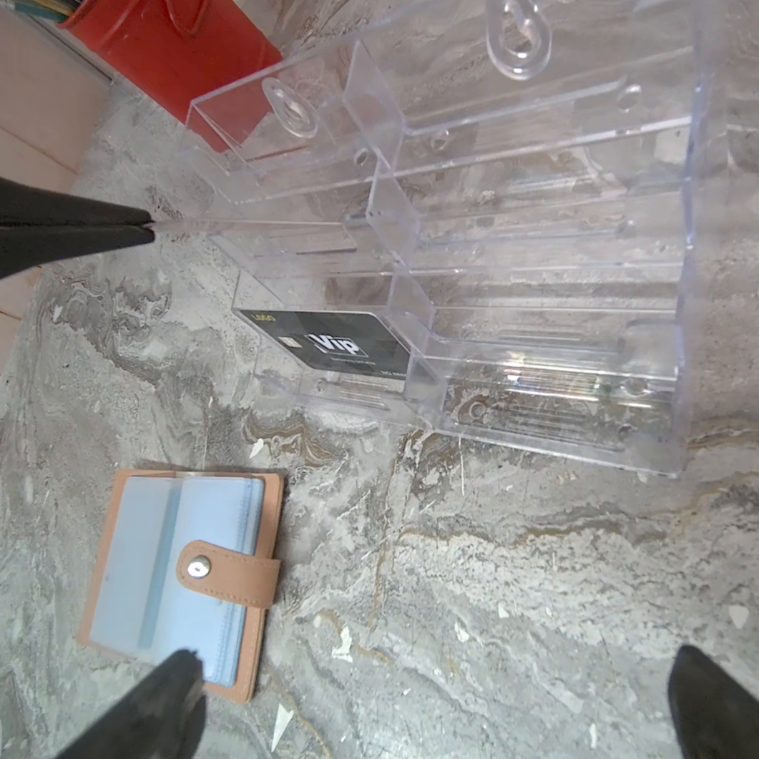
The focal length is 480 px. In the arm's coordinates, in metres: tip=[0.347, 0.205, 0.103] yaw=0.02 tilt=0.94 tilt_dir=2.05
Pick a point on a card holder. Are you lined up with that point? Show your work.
Card holder: at (187, 571)
Where the gripper would land, going straight down: (579, 639)
Error right in the image ≈ -0.170 m
Error up in the image ≈ 0.021 m
Image right, in the arm's axes = (cos(yaw), sin(yaw)) = (cos(0.02), sin(0.02)) = (1.000, 0.020)
Image up, in the arm's axes = (-sin(yaw), cos(yaw)) = (-0.020, 1.000)
Move = error right * image right + error up * image up = -0.170 * (1.000, 0.020) + 0.021 * (-0.020, 1.000) = (-0.170, 0.018) m
Goal = tip + move = (0.347, 0.205) + (-0.170, 0.018) = (0.177, 0.223) m
Distance to move = sqrt((-0.170)^2 + 0.018^2) = 0.171 m
Lined up (within 0.02 m)? 0.171 >= 0.02, so no
